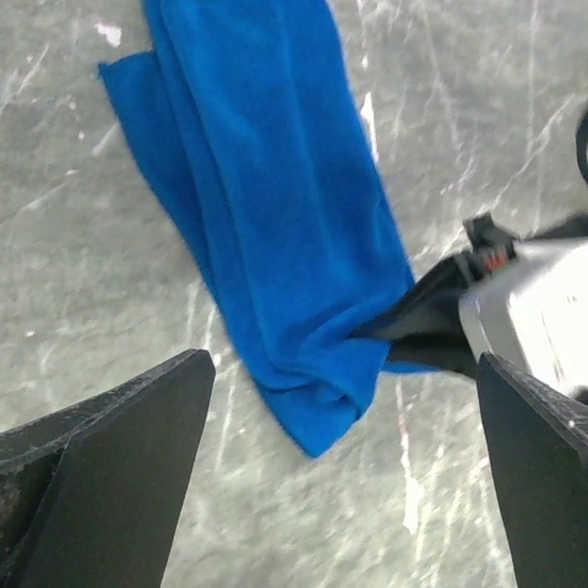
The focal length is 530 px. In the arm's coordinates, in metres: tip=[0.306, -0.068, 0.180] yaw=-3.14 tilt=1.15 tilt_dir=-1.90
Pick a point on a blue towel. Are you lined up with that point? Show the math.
Blue towel: at (233, 103)
Spot straight below the gripper: (162, 367)
Offset right in the picture: about 0.021 m
Offset up in the picture: about 0.151 m
Picture right, in the arm's axes = (cos(yaw), sin(yaw)) = (cos(-3.14), sin(-3.14)) = (-1.000, -0.002)
Picture up, in the arm's axes = (-sin(yaw), cos(yaw)) = (0.002, -1.000)
Move = offset right * picture right + offset up * picture up = 0.021 * (-1.000, -0.002) + 0.151 * (0.002, -1.000) = (-0.021, -0.151) m
Target = tip + move = (0.306, -0.068) + (-0.021, -0.151) = (0.285, -0.219) m
Distance to move = sqrt((-0.021)^2 + (-0.151)^2) = 0.152 m
Lined up (within 0.02 m)? 0.152 >= 0.02, so no
